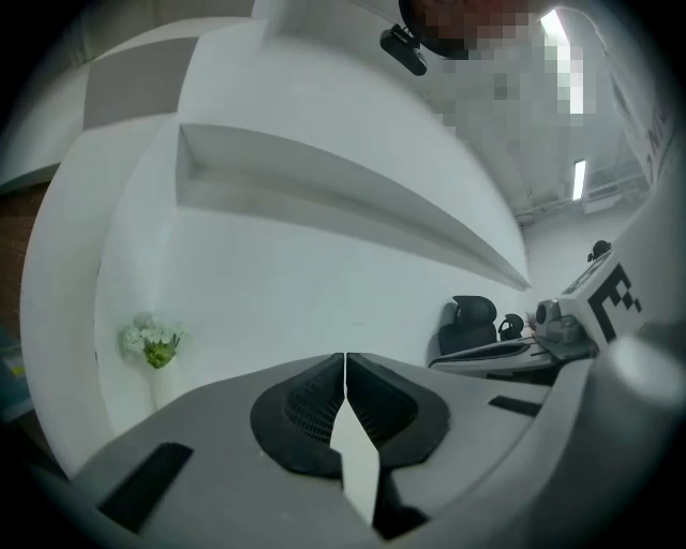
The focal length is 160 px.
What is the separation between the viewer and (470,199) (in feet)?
2.444

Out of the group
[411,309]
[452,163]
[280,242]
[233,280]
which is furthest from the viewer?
[452,163]

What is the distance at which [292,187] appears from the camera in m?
0.474

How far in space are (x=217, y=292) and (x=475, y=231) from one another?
1126 mm

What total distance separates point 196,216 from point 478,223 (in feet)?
4.153

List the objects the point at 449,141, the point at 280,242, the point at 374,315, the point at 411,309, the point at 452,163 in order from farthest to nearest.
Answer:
the point at 449,141 > the point at 452,163 > the point at 411,309 > the point at 374,315 > the point at 280,242

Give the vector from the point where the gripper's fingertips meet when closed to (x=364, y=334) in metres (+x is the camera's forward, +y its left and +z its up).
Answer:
(0.396, -0.061, -0.144)

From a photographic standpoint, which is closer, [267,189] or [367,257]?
[267,189]

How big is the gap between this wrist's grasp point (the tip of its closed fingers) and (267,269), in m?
0.369

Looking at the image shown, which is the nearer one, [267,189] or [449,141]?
[267,189]

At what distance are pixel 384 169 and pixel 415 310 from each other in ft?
1.773

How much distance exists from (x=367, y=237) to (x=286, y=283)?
0.324 meters

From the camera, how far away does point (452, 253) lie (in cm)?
86.5

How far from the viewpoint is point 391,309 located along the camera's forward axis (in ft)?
1.888

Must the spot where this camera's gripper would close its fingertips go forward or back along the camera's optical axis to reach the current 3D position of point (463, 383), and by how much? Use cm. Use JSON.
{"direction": "back", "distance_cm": 5.9}

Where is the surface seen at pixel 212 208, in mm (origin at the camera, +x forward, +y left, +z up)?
(358, 363, 180)

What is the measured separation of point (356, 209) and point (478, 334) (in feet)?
2.957

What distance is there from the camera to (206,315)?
315 millimetres

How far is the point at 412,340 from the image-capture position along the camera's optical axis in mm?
603

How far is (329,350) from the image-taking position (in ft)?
1.444

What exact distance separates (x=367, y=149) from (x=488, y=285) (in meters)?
1.447

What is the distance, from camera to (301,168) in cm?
42.2

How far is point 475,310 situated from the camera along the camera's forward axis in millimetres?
697

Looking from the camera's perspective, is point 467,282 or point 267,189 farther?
point 467,282

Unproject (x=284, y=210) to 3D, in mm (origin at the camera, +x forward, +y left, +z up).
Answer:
(454, 179, 190)

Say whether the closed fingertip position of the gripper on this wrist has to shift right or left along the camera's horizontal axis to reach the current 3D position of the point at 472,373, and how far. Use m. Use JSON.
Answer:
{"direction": "right", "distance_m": 0.087}

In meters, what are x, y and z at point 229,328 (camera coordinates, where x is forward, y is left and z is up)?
(0.336, 0.278, -0.135)
